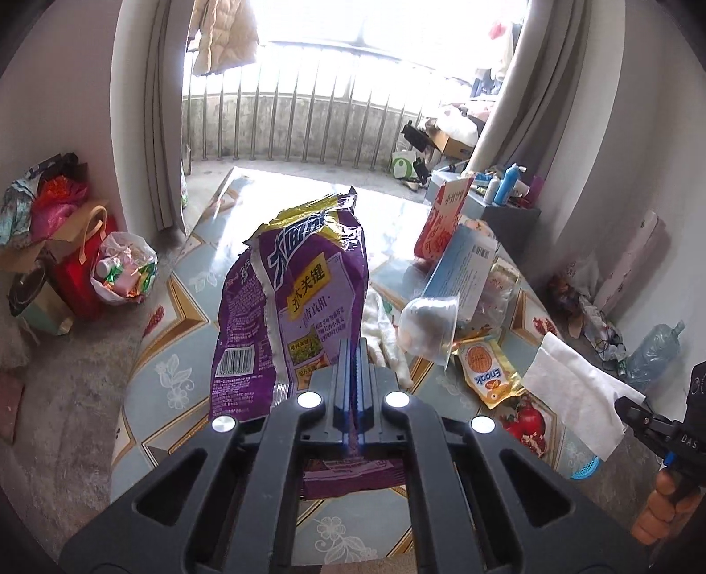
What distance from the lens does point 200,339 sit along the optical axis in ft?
0.853

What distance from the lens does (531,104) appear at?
1.000 meters

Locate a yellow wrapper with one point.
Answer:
(486, 376)

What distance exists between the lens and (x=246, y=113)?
1.804m

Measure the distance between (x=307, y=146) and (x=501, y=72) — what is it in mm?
1683

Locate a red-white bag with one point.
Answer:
[442,219]

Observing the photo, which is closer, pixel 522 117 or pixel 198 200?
pixel 522 117

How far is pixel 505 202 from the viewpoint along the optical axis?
3.394 ft

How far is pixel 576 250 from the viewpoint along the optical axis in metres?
1.228

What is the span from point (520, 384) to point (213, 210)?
1.881ft

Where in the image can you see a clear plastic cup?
(428,326)

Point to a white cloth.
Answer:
(383, 326)

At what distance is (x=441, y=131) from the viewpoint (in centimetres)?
149.2

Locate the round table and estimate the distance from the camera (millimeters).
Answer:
(174, 366), 228 millimeters

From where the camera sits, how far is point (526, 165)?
127.2 centimetres

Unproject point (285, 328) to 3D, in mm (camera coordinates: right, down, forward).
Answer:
(-37, 23, 147)

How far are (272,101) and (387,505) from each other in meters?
2.416

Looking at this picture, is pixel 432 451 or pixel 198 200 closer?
pixel 432 451

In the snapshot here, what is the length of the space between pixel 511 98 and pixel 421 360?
1.465 m

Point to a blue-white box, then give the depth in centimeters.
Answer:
(463, 269), 35.8 centimeters

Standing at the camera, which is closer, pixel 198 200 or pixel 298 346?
pixel 298 346

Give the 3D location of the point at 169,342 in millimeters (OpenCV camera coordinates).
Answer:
(-199, 61, 245)

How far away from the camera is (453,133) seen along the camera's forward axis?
139.5 centimetres
